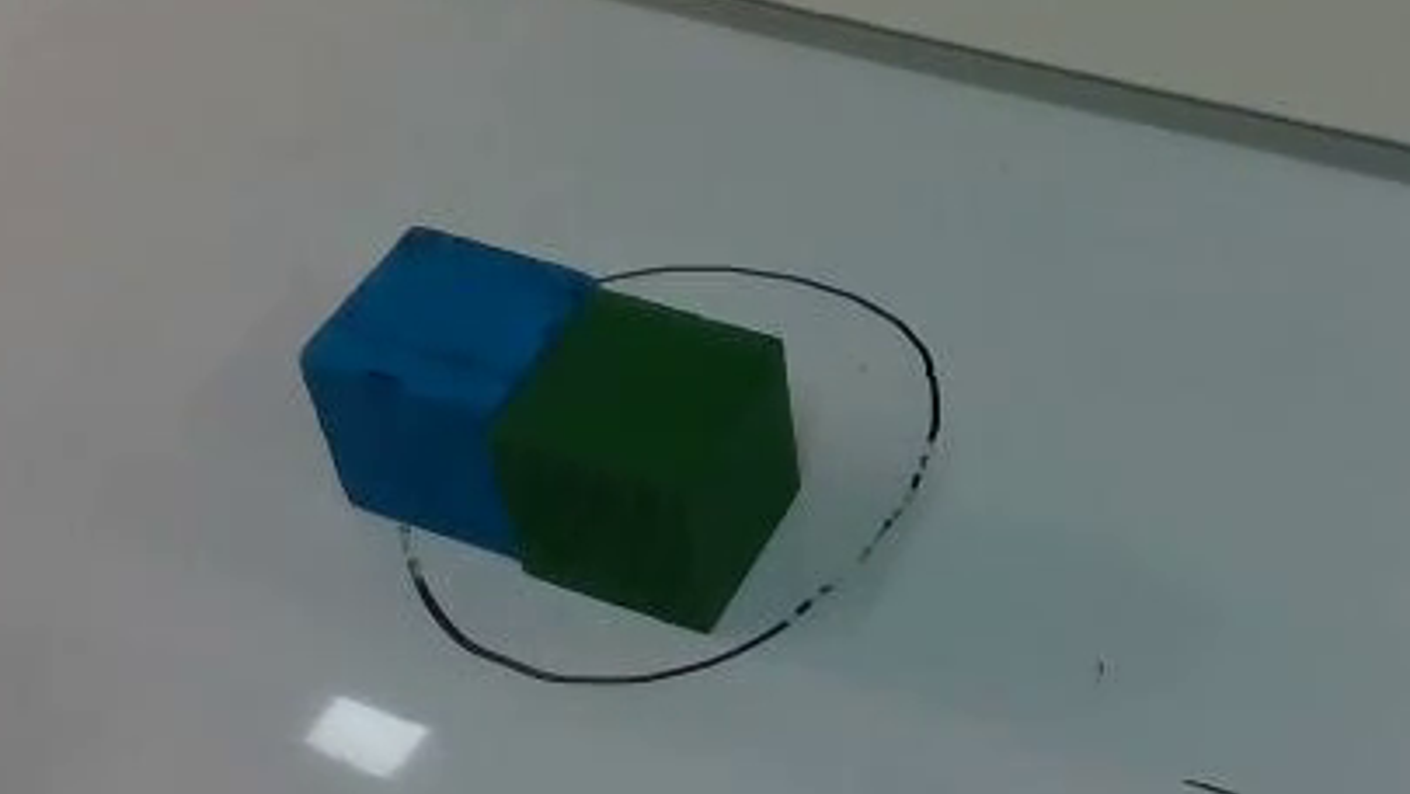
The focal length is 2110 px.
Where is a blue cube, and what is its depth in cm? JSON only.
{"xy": [433, 343], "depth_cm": 46.1}
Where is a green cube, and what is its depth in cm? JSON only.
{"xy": [642, 447], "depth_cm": 44.5}
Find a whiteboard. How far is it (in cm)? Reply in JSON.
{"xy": [1314, 708], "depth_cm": 45.5}
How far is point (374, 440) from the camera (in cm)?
47.2
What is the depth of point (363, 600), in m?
0.48
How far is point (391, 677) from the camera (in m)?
0.47
